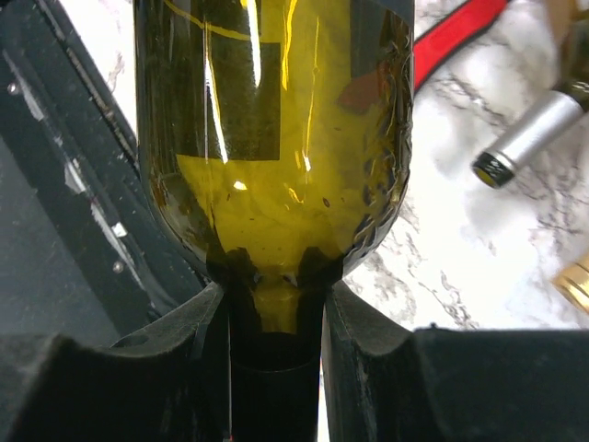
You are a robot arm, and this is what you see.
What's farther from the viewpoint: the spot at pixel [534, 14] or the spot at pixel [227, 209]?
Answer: spot at pixel [534, 14]
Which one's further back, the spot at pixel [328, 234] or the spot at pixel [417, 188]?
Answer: spot at pixel [417, 188]
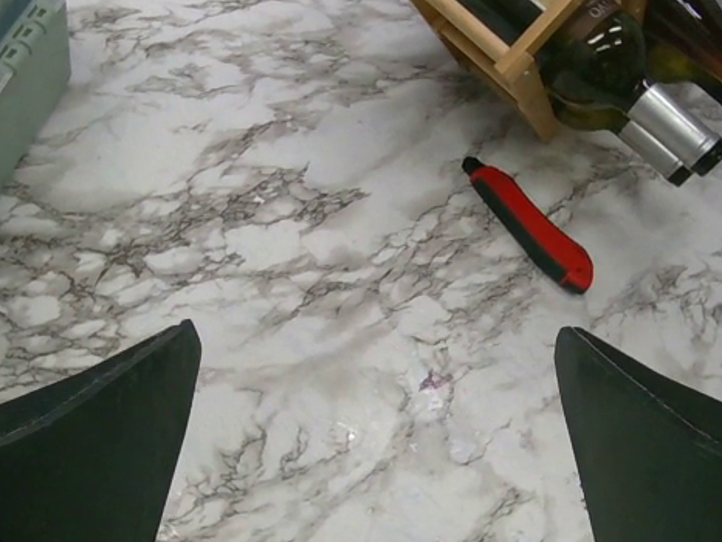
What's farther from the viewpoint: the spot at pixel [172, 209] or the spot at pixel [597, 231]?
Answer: spot at pixel [597, 231]
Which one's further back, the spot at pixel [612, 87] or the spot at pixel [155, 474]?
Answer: spot at pixel [612, 87]
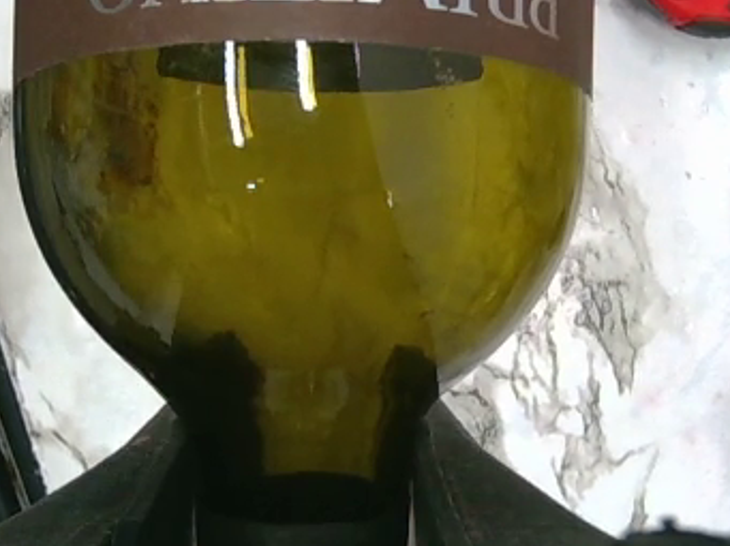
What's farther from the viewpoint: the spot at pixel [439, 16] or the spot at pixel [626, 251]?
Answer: spot at pixel [626, 251]
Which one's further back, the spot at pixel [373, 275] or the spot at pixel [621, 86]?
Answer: spot at pixel [621, 86]
